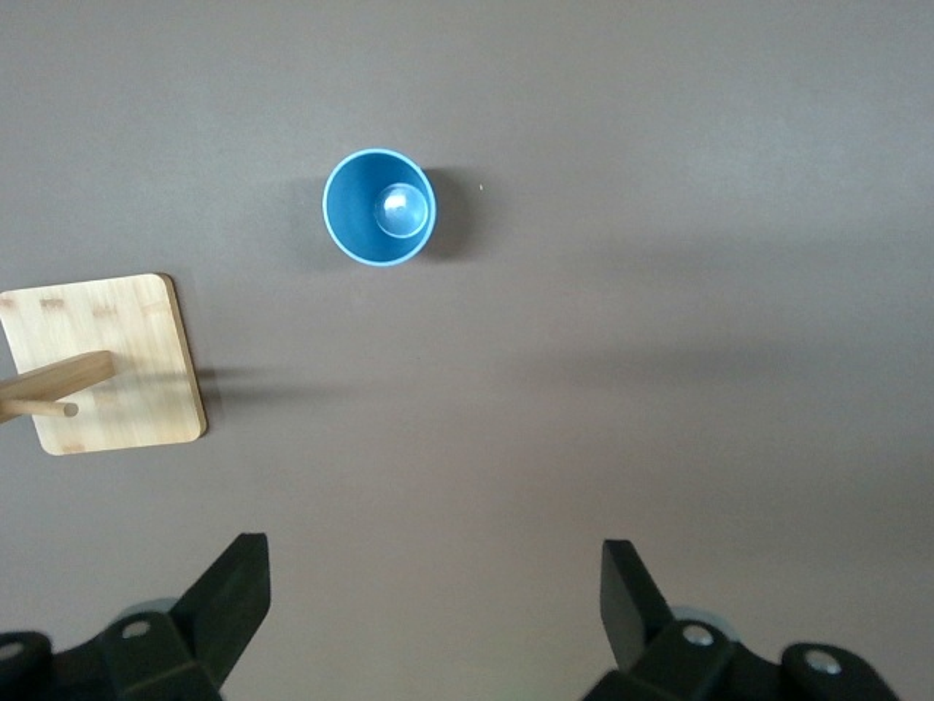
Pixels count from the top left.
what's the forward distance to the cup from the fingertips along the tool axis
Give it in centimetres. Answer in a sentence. I'd say 34.0 centimetres.
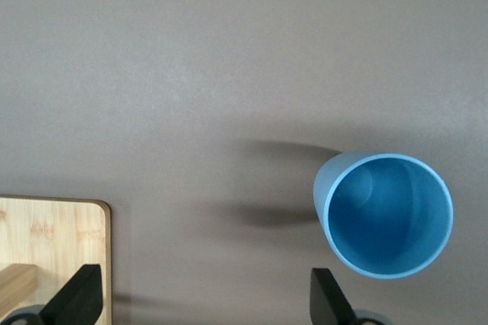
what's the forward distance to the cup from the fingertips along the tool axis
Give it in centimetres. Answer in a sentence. I'd say 13.4 centimetres.
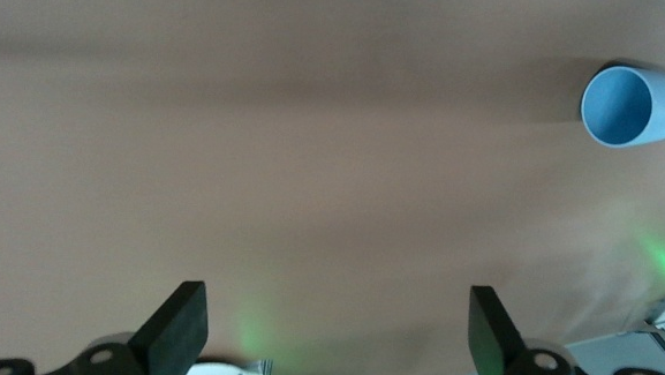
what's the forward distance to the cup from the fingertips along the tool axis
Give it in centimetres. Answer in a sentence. I'd say 30.0 centimetres.
